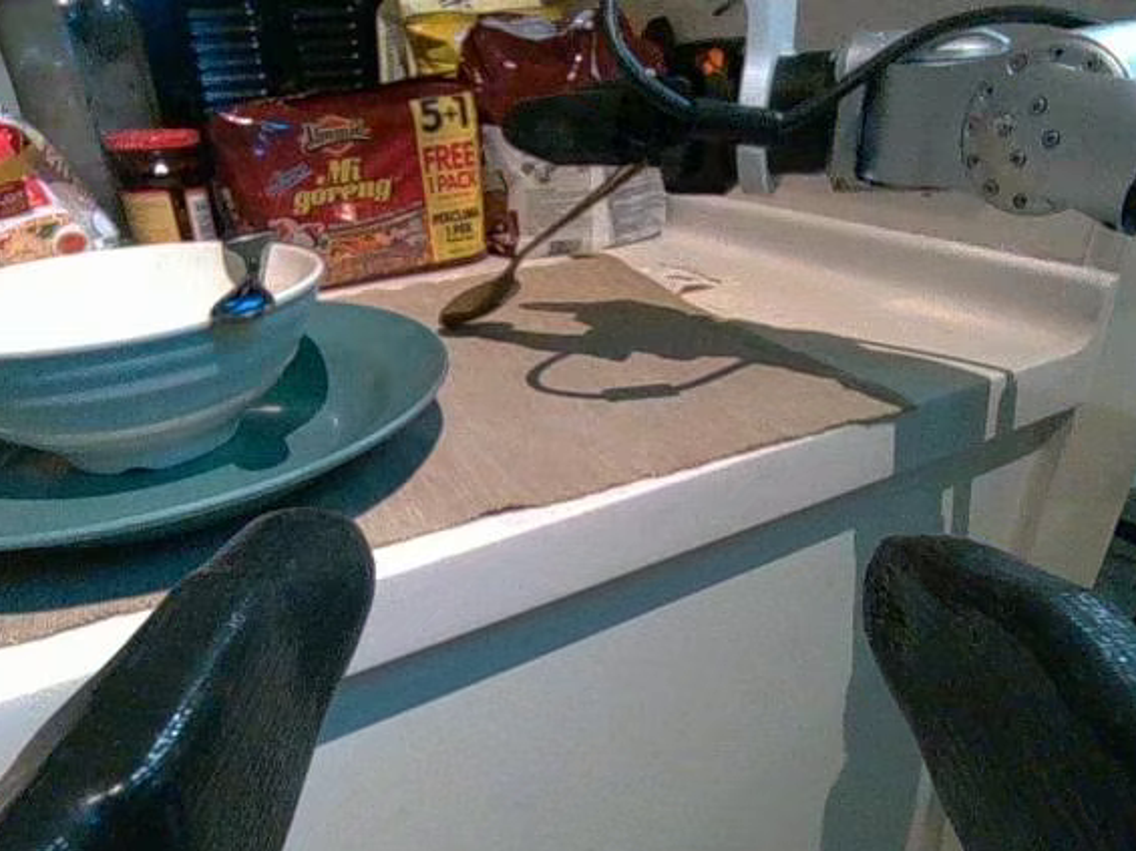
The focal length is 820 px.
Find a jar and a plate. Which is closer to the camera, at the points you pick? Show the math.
Jar: at (161, 169), depth: about 56.8 cm
Plate: at (366, 371), depth: about 38.7 cm
Depths: 38.7 < 56.8
Closer: plate
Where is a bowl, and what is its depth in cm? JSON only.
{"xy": [89, 357], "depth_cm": 25.7}
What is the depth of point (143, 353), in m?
0.26
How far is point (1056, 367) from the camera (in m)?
0.42
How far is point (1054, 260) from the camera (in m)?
0.45
